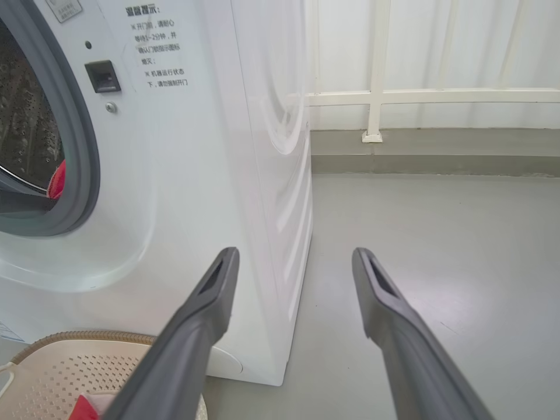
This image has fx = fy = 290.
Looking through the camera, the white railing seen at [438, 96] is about 35.0 inches away.
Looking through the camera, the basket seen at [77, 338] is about 15.7 inches away.
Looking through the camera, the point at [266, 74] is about 10.2 inches away.
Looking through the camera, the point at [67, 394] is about 16.4 inches away.
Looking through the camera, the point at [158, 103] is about 7.3 inches away.
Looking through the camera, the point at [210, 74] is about 6.7 inches away.
